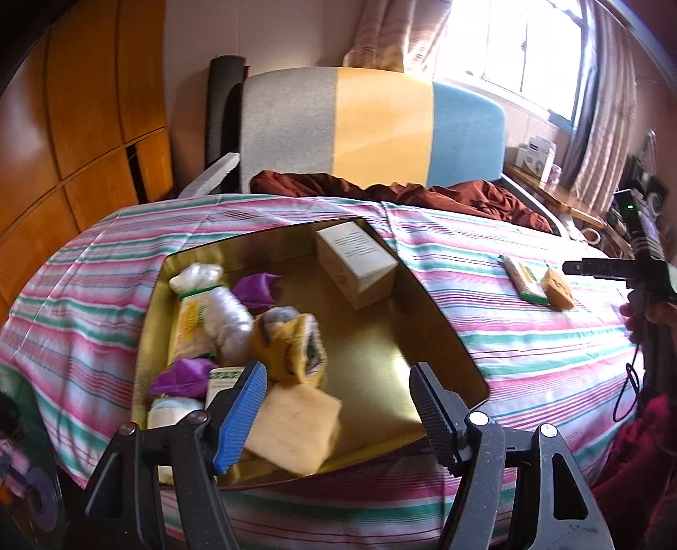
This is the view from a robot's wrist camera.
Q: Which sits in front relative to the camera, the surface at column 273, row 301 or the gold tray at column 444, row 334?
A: the gold tray at column 444, row 334
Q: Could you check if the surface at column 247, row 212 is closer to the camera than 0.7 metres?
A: yes
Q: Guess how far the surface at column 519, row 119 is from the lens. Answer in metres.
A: around 0.946 metres
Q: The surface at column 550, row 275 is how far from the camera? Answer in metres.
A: around 0.327 metres
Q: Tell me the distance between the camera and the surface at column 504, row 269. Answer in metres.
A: around 0.377 metres
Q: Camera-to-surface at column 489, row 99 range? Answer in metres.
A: around 0.748 metres
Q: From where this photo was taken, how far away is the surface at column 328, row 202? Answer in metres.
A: around 0.475 metres
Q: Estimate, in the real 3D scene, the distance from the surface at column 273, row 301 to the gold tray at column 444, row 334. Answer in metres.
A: around 0.176 metres
